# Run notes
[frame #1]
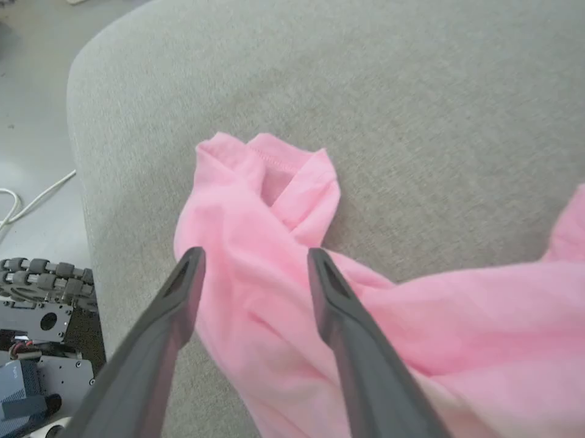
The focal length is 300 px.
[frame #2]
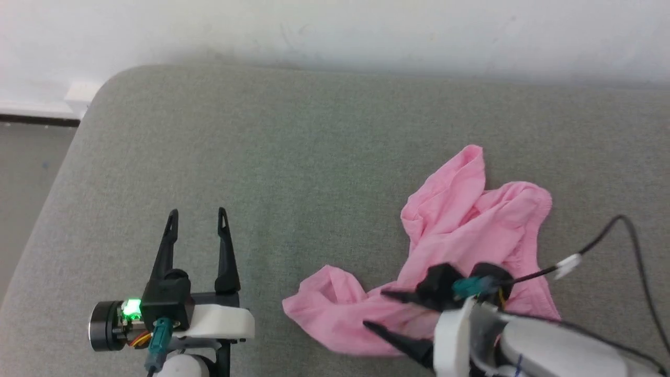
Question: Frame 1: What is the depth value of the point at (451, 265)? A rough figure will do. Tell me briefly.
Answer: Estimated at 15 centimeters.

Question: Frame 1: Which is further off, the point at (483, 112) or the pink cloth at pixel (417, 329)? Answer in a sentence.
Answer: That's the point at (483, 112).

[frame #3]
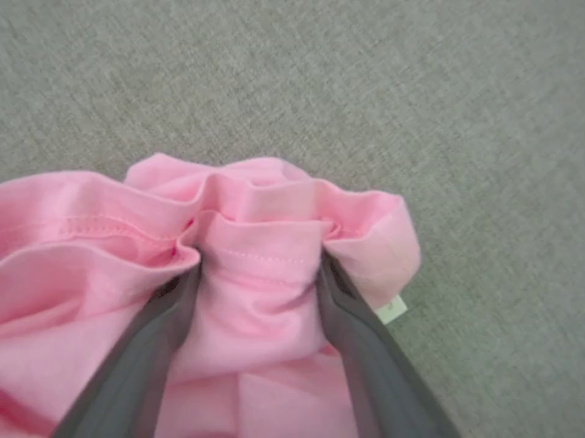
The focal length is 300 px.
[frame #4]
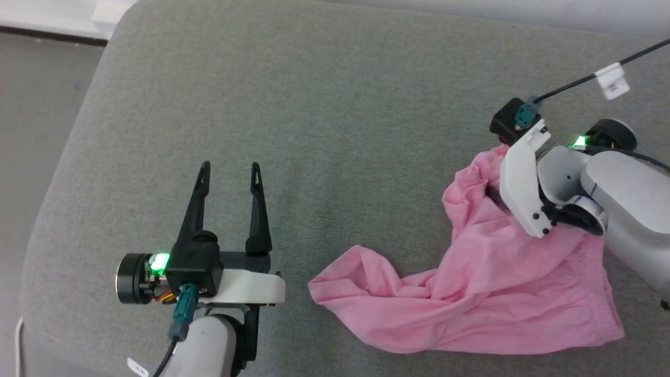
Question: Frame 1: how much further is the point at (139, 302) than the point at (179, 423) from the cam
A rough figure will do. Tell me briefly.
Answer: Estimated 3 centimeters.

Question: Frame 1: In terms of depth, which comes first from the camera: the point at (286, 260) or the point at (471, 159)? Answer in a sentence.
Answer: Pretty sure it's the point at (286, 260).

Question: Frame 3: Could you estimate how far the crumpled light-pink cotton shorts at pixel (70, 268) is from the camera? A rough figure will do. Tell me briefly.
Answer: Somewhere near 7 centimeters.

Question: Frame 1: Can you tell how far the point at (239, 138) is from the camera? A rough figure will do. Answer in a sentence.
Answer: I'd estimate 20 centimeters.

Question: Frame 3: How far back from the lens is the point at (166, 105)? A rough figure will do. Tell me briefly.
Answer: About 9 centimeters.

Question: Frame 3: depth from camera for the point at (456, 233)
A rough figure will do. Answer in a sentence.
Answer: I'd say 11 centimeters.

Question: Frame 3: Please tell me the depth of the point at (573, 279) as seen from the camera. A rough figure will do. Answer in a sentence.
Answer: The point at (573, 279) sits about 12 centimeters away.

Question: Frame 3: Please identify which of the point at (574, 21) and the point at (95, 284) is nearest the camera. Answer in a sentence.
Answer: That's the point at (95, 284).

